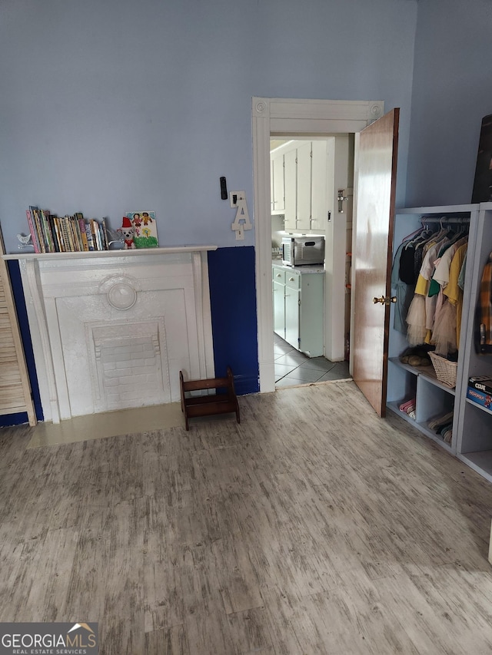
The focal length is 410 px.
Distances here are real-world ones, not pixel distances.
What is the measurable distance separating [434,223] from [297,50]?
5.31 feet

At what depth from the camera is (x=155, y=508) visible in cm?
220

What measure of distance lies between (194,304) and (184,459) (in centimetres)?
120

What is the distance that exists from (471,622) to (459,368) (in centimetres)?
131

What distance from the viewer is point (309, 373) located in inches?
159

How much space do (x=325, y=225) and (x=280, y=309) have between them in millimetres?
1215

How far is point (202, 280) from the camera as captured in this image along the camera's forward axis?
10.6 feet

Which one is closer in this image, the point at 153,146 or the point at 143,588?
the point at 143,588

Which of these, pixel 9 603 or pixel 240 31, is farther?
pixel 240 31

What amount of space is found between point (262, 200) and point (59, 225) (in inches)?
58.8

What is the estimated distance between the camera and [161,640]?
150 centimetres

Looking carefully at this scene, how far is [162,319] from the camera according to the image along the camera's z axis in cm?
325

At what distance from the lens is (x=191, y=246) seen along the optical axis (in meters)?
3.11

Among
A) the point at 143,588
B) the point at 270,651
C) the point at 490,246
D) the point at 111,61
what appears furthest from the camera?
the point at 111,61

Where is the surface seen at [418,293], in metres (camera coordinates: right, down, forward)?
(1.14, -0.22, 2.73)

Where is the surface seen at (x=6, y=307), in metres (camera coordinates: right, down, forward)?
(-1.70, -0.14, 2.92)

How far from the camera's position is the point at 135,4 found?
2744 mm

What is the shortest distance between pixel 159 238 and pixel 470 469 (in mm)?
2587

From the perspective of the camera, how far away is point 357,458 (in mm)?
2588

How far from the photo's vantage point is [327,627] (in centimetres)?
152

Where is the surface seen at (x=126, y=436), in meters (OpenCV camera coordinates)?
(-0.86, 0.78, 2.96)

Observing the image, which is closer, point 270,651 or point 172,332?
point 270,651

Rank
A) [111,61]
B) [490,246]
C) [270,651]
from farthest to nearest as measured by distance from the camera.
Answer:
[111,61] → [490,246] → [270,651]
